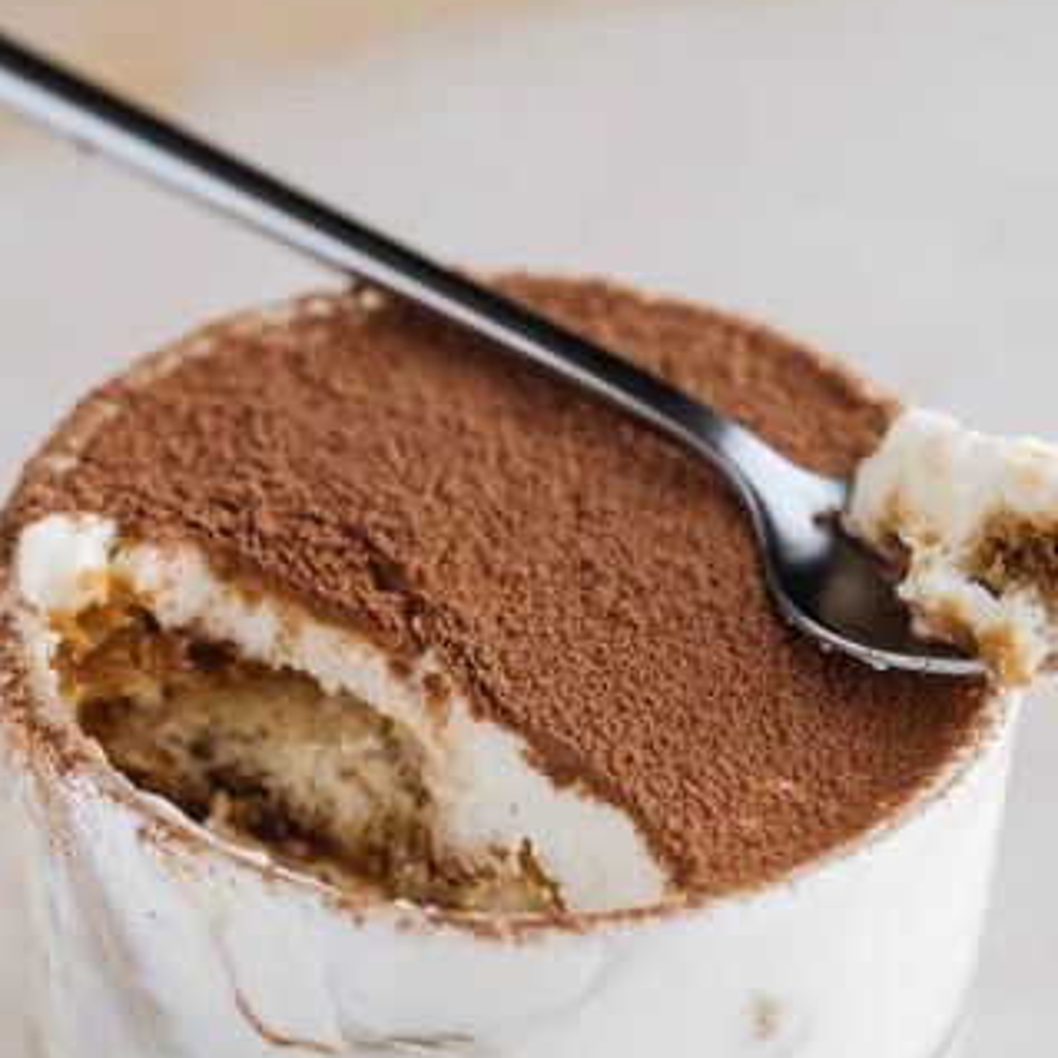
Quick one: depth of the tiramisu dessert at 475,907 in cm? -> 37.9 centimetres
Distance of the dark brown cocoa topping at 529,555 relative to the tiramisu dessert at 475,907 in cm? -> 3.1 centimetres
